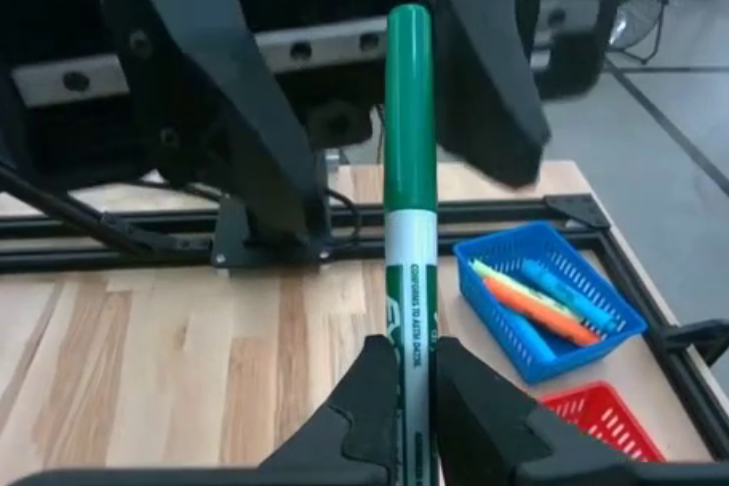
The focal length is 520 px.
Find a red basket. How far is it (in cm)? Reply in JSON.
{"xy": [590, 406], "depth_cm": 40.9}
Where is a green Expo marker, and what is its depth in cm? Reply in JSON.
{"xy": [410, 184], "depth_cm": 10.6}
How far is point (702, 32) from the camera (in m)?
3.369
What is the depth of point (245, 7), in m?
0.139
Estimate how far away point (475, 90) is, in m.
0.119
